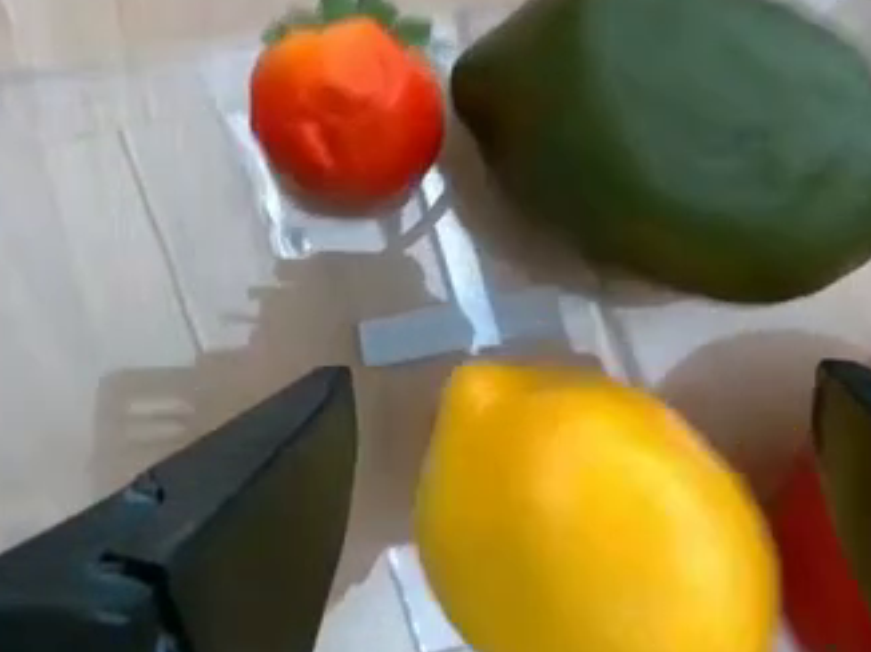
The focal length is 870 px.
- If this photo were printed and then turned round through a full circle, which side would the avocado be on, left or right?
- right
- With pixel rows counted downward from the top edge, which has the smaller row number, the lemon or the avocado?
- the avocado
